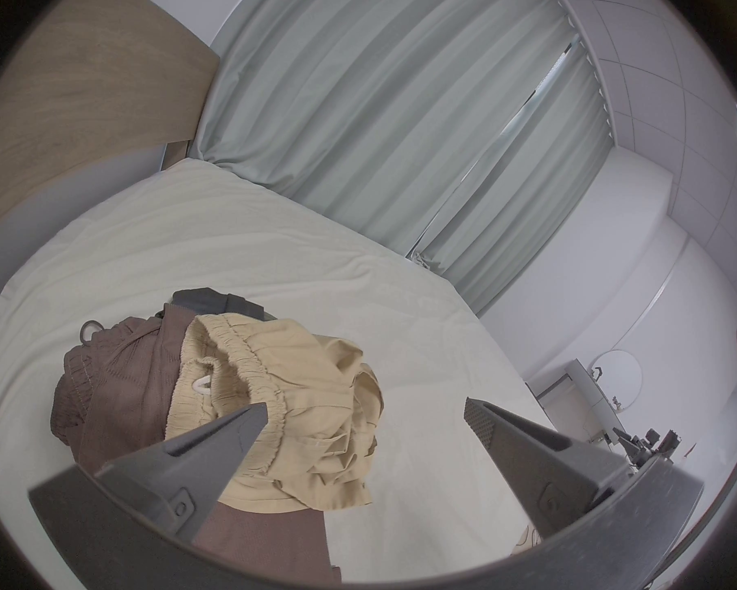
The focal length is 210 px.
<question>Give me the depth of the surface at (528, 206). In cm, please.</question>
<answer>~145 cm</answer>
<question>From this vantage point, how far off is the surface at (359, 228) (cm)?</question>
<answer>~125 cm</answer>
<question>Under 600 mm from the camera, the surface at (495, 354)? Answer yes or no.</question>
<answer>no</answer>
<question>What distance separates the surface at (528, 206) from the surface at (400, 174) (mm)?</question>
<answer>~1218 mm</answer>
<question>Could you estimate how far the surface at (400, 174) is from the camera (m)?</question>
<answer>~1.08 m</answer>
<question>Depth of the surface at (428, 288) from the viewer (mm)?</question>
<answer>~1188 mm</answer>
